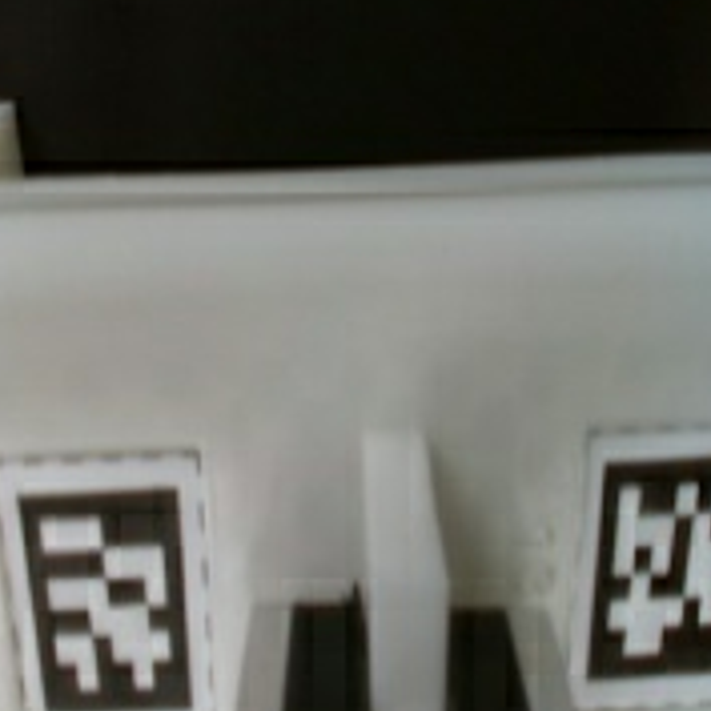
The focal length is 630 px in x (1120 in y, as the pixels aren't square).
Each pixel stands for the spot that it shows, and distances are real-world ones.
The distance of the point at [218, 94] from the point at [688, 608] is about 10.2 centimeters.
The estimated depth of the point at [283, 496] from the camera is 10.9 centimeters.
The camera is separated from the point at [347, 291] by 10.1 centimeters.
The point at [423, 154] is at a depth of 12.2 centimeters.
